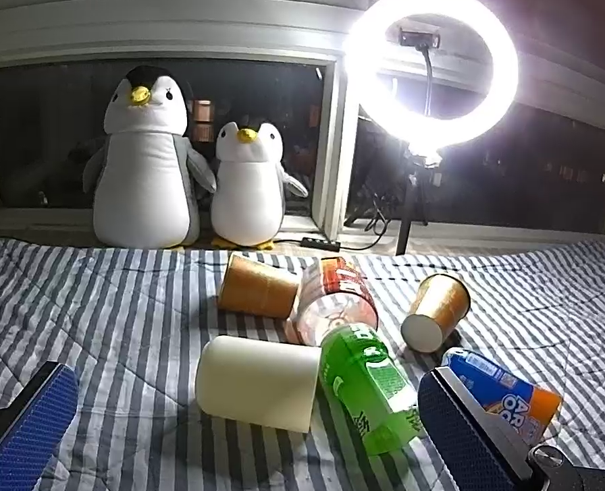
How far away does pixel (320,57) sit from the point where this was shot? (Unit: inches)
26 inches
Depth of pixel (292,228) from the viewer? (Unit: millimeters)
778 millimeters
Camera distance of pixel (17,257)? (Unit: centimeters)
52 centimeters
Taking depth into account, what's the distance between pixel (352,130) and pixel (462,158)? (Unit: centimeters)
28 centimeters
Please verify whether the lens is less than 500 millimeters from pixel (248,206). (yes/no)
No
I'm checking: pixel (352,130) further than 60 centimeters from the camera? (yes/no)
Yes
